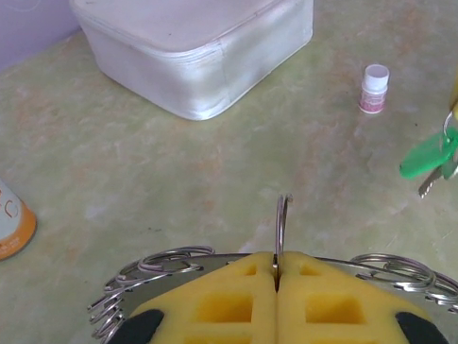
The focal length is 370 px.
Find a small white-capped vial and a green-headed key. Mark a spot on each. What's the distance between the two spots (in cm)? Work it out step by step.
Small white-capped vial: at (374, 89), depth ≈ 40.1 cm
Green-headed key: at (430, 154), depth ≈ 20.1 cm
Gap in the image plane ≈ 6.4 cm
Depth gap = 40.1 - 20.1 = 20.0 cm
Total distance = √(gap in the image plane² + depth gap²) = √(6.4² + 20.0²) = 21.0 cm
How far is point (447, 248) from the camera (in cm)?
30.9
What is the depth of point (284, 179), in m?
0.365
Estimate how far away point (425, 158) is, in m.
0.203
